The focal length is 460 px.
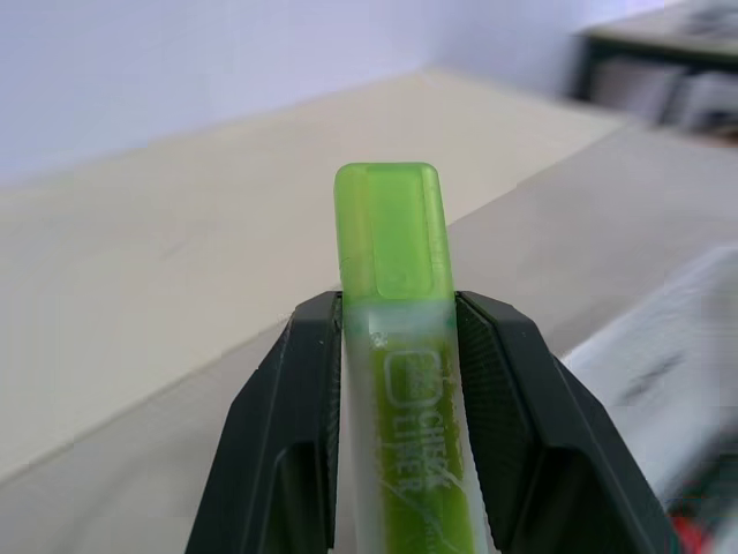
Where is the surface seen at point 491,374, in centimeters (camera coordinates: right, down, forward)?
(1.9, 1.5, 7.2)

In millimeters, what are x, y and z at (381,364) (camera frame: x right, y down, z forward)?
(2, 16, 87)

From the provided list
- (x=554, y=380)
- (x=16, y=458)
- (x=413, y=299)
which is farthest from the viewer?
(x=16, y=458)

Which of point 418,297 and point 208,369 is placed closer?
point 418,297

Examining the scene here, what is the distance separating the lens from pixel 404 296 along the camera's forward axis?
91 millimetres

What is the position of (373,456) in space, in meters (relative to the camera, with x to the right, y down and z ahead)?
(0.001, 0.033, 0.085)

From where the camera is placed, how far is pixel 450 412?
0.279 feet

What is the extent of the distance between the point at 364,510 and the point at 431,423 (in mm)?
20

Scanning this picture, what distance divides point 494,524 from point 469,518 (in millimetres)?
13

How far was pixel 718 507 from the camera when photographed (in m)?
0.22

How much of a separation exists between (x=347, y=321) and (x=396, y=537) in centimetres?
4.0

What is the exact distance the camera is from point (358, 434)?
8.8 cm

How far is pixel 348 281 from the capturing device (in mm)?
94

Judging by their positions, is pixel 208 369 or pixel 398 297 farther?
pixel 208 369

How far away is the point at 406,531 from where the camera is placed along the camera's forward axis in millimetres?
81

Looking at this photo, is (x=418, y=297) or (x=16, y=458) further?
(x=16, y=458)

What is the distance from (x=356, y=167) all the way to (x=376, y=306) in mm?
33

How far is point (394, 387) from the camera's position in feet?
0.28

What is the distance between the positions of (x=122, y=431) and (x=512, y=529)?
26.8 centimetres

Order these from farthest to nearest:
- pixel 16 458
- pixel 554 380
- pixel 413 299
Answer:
pixel 16 458 > pixel 413 299 > pixel 554 380

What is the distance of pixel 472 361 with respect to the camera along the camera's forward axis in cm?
8.1

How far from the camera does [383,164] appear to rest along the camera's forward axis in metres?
0.10

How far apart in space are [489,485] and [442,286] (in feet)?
0.12
